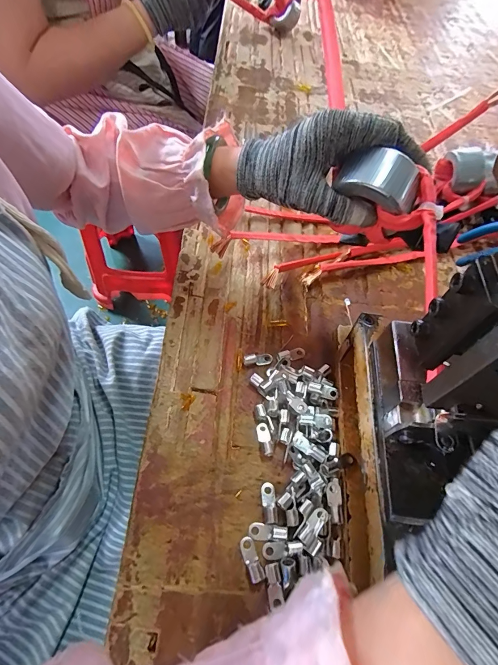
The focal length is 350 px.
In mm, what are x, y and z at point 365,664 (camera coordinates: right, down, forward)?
(30, 87, 90)

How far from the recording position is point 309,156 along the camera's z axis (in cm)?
26.0

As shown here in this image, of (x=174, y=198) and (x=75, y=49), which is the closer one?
(x=174, y=198)

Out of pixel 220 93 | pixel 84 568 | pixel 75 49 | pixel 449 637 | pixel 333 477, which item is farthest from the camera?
pixel 220 93

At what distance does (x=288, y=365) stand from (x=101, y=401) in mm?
244

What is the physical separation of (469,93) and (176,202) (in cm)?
78.1

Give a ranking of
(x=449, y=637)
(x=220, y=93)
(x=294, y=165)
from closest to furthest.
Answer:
1. (x=449, y=637)
2. (x=294, y=165)
3. (x=220, y=93)

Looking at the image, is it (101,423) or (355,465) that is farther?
(101,423)

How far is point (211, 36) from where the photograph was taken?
1.568 m

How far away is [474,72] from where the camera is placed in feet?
2.730

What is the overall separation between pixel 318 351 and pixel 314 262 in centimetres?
12.1

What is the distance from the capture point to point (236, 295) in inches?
16.65

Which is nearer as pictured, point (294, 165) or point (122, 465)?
point (294, 165)

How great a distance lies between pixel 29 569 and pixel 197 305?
33.4 centimetres

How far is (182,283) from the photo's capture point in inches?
16.40

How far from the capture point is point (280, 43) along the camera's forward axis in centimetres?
81.4

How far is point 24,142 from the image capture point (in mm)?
266

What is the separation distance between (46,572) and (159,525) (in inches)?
7.70

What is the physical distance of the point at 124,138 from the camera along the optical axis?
1.026ft

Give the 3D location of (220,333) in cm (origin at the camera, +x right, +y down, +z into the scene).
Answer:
(-3.2, 0.1, 39.0)

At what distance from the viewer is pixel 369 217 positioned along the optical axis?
0.273 metres

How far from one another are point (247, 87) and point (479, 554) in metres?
0.789

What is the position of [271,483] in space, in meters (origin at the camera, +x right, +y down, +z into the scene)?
(0.020, 0.135, 0.310)
